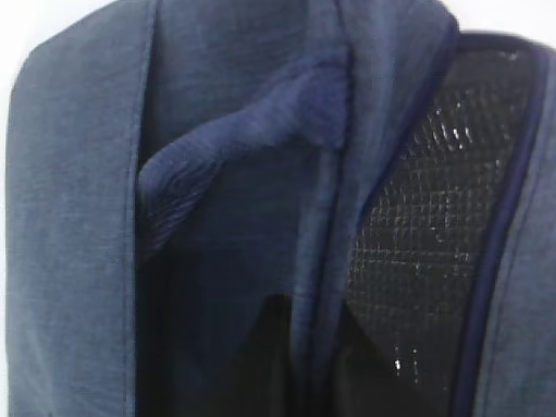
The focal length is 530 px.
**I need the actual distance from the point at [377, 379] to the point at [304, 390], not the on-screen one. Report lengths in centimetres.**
Just about 1.2 cm.

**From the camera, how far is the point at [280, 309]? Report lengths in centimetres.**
11.0 cm.

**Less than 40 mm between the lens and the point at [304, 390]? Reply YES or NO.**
NO

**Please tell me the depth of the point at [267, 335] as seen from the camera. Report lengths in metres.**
About 0.098 m.

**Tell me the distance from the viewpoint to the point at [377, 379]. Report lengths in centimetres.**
About 8.5 cm.

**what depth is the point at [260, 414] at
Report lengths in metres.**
0.075 m.

